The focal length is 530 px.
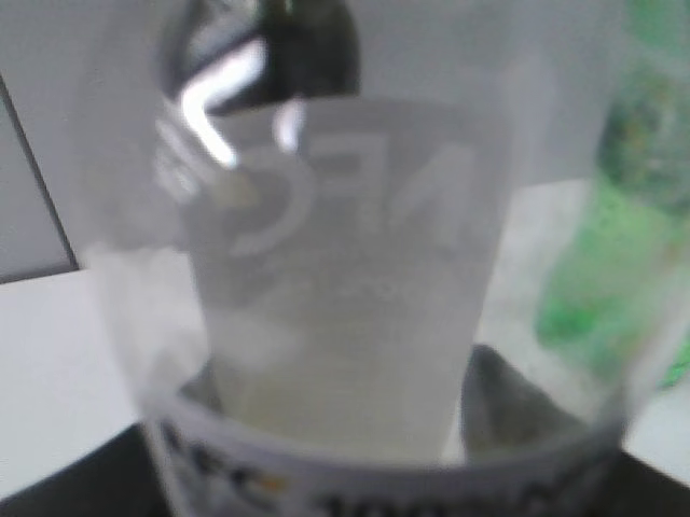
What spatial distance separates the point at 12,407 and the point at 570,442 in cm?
24.2

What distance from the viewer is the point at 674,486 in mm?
68

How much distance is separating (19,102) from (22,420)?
0.444 feet

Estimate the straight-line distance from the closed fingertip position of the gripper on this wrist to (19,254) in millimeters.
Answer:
241

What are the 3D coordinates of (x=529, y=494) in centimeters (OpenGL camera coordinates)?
(2.7, -3.8, -8.1)

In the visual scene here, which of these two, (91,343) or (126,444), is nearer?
(126,444)

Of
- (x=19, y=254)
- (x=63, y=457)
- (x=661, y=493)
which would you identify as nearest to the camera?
(x=661, y=493)

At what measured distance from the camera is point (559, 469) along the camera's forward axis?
0.073 metres

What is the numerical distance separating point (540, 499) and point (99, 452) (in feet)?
0.208

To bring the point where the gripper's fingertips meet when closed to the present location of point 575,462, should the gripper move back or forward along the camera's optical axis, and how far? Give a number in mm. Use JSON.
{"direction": "back", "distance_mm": 47}

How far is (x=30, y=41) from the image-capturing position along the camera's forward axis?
0.678ft

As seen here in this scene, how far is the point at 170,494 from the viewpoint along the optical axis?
0.233 ft

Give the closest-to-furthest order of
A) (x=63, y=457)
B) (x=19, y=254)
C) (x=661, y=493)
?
(x=661, y=493), (x=63, y=457), (x=19, y=254)

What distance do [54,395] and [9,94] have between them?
0.132m

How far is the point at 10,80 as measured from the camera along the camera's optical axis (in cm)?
21.5

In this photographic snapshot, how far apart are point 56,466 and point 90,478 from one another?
177 millimetres

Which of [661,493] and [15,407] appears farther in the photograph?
[15,407]

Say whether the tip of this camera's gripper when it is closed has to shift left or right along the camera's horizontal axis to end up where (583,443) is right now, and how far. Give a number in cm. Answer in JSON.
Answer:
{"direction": "right", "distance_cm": 3.3}

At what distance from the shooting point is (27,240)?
0.276 m

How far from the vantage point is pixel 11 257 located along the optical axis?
28.3 cm

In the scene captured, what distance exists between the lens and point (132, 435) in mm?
81

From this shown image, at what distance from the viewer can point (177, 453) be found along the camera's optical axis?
76 mm

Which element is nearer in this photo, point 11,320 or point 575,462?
point 575,462

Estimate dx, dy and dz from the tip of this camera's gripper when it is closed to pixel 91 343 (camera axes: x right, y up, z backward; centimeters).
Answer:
(-12.9, -1.6, -14.2)

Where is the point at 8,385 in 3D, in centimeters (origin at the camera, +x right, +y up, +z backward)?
(-15.5, -6.5, -24.4)

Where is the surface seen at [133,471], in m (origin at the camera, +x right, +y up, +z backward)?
(-0.028, -0.030, -0.071)
